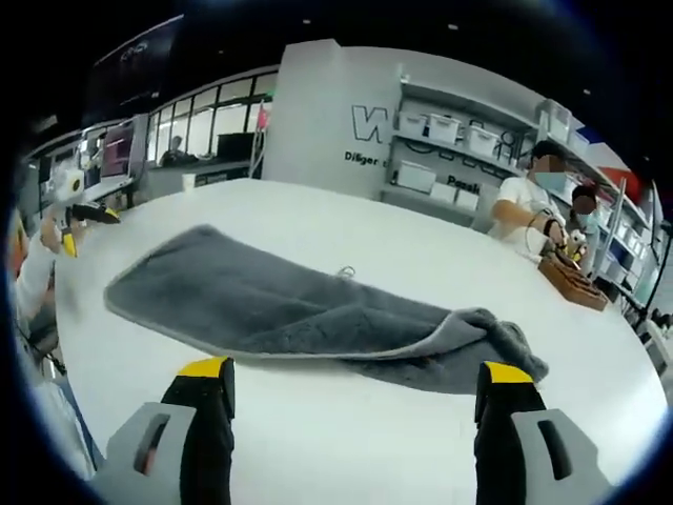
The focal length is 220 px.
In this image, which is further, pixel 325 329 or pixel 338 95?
pixel 338 95

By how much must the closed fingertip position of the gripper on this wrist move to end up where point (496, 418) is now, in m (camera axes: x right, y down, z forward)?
(0.049, 0.008, -0.070)

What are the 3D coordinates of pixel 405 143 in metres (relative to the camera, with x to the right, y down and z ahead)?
(0.681, -1.406, 2.322)

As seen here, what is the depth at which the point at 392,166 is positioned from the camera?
247.1cm

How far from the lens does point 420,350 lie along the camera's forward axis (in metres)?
0.249

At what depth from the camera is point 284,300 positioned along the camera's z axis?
30.4cm

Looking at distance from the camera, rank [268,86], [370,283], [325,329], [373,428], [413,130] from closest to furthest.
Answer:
[373,428]
[325,329]
[370,283]
[413,130]
[268,86]

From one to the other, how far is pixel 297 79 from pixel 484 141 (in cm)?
242.8

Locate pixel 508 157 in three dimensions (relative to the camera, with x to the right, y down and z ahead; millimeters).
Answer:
(1946, -1270, 1960)

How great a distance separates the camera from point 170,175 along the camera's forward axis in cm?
182.1

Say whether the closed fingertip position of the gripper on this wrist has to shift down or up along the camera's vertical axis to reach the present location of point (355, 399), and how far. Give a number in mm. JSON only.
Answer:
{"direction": "down", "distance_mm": 85}

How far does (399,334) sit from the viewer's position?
0.274 m

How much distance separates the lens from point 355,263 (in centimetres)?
46.0

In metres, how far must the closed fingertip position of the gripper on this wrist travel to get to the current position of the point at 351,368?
0.123

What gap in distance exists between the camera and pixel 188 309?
244 millimetres

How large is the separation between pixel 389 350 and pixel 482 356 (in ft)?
0.468

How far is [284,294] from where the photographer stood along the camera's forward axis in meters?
0.319

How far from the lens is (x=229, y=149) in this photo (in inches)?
126.52

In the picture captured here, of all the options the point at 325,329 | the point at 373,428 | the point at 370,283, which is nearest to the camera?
the point at 373,428

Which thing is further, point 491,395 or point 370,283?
point 370,283

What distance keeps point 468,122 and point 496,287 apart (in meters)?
2.497

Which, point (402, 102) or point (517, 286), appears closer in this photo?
point (517, 286)

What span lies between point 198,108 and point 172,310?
217.29 inches

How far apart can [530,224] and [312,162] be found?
2.599 metres

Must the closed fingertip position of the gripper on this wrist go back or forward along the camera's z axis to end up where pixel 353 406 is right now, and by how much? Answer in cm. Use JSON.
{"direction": "forward", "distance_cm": 6.1}

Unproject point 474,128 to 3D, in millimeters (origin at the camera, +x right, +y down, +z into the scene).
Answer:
(1145, -1203, 1508)

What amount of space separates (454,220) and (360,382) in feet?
8.644
